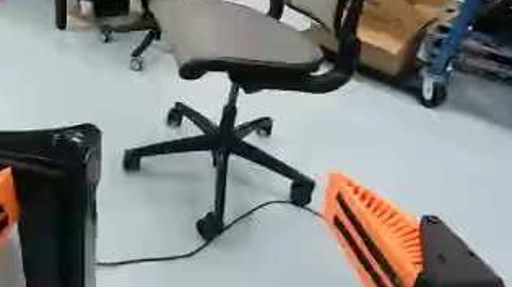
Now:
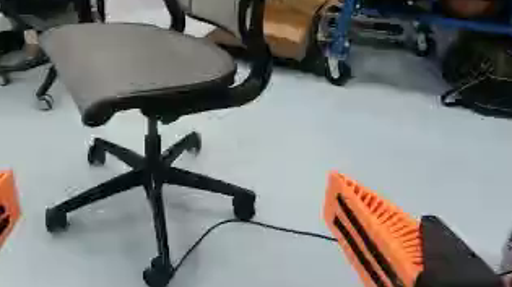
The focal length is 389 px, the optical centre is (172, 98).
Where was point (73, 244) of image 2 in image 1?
[143, 183]
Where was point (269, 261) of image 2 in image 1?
[313, 245]
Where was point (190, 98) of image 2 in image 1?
[272, 74]
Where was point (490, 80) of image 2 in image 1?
out of view
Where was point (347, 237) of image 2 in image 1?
on the gripper
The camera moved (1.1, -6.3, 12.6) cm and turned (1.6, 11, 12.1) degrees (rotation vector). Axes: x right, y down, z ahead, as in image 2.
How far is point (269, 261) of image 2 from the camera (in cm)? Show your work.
In image 1: (313, 245)
Lens distortion: small
With the camera's turn undone = (313, 245) rotated by (-1.6, -11, -12.1) degrees = (261, 225)
Shift in y = 225 − 261 = -36 px
Pixels from centre = 225 − 98 = 127 px
Depth = (focal length × move down − pixels from centre × move ahead) ÷ shift = (389 × (-6.3) − 127 × 12.6) ÷ (-36) = (-2450.7 − 1600.2) ÷ (-36) = -4050.9 ÷ (-36) = 112.5 cm
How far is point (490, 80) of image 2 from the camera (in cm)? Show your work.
In image 1: out of view, so can't triangulate
Estimated depth ≈ 185.0 cm
